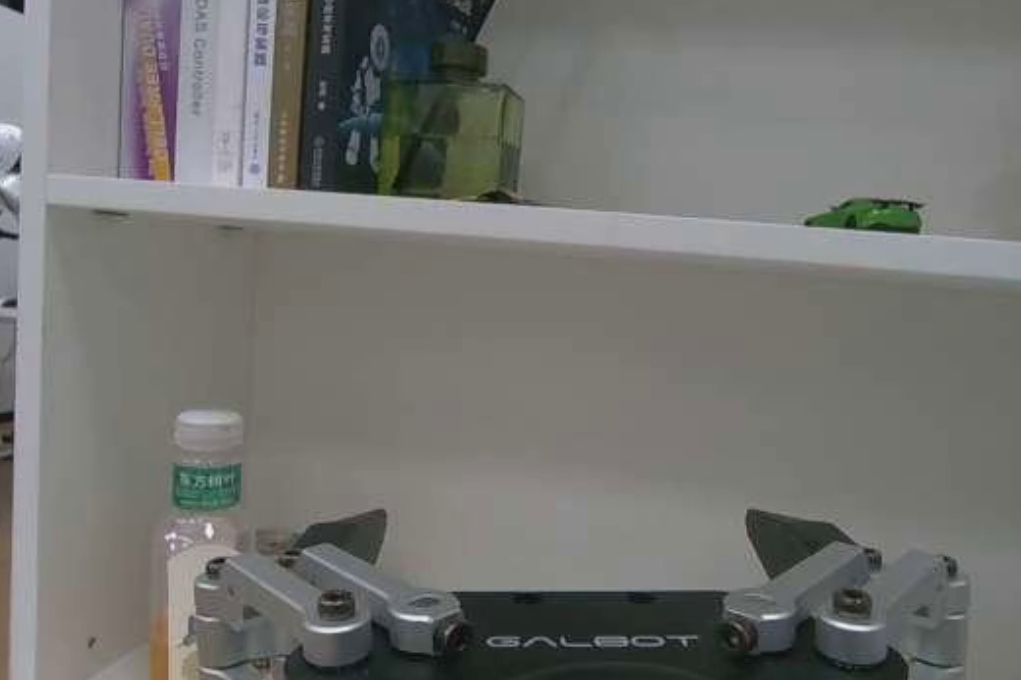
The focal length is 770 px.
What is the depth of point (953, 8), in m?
0.564
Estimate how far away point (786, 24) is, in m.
0.588
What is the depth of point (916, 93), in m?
0.574
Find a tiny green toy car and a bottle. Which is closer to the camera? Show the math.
Tiny green toy car: at (853, 214), depth: about 42.9 cm
Bottle: at (196, 534), depth: about 47.2 cm
Compare the depths: 42.9 < 47.2
Closer: tiny green toy car
